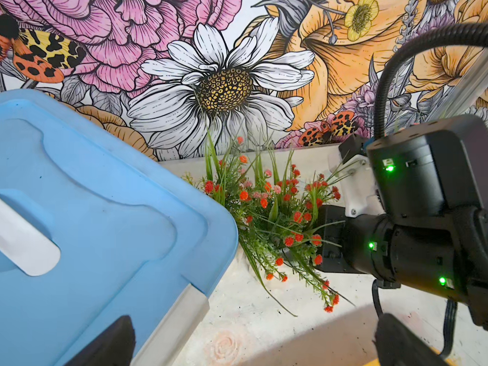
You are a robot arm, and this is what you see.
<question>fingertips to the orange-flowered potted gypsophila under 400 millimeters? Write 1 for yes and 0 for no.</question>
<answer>1</answer>
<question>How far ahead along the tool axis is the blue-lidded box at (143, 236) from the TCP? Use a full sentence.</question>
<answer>The along-axis distance from the fingertips to the blue-lidded box works out to 110 millimeters.</answer>
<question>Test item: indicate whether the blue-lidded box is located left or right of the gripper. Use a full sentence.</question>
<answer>With respect to the fingers, the blue-lidded box is located on the left.</answer>
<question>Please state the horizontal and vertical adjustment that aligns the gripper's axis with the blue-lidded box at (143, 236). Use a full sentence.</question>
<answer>Move the gripper 99 millimeters to the left and 41 millimeters down.</answer>
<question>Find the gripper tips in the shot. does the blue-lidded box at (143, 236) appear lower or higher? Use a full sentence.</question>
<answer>In the shot, the blue-lidded box at (143, 236) appears higher than the gripper tips.</answer>
